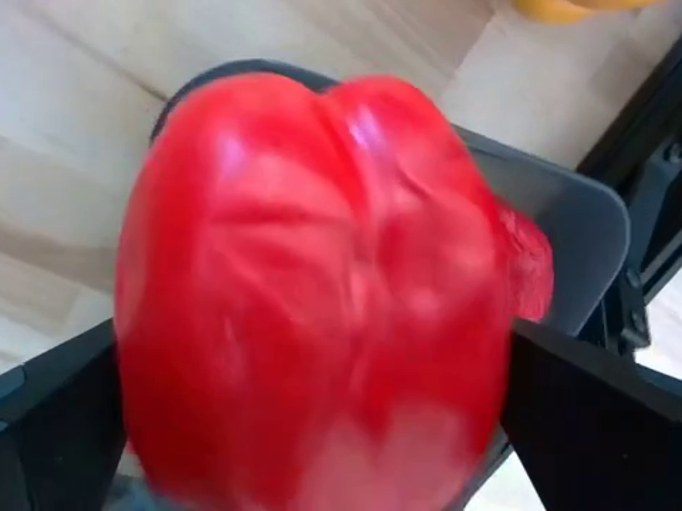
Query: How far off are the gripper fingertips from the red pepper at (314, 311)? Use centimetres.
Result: Around 3.7 centimetres.
